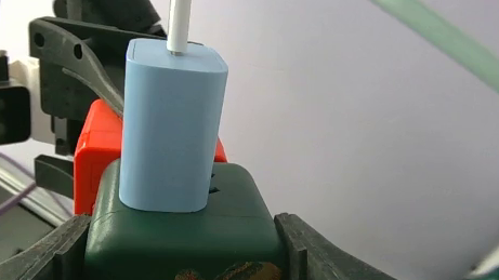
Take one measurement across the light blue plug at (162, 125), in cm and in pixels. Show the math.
Actual span ≈ 2.6 cm
Edge pixels: (124, 123), (218, 130)
Span in pixels = √((218 - 124)² + (130 - 123)²) = 94 px
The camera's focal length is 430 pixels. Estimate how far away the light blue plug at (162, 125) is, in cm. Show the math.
Depth = focal length × actual span / span in pixels = 430 × 2.6 / 94 = 11.9 cm
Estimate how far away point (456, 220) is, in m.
0.644
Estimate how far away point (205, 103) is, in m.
0.112
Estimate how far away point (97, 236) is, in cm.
11.1
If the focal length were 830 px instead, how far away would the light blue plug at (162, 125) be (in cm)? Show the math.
Depth = focal length × actual span / span in pixels = 830 × 2.6 / 94 = 23.0 cm
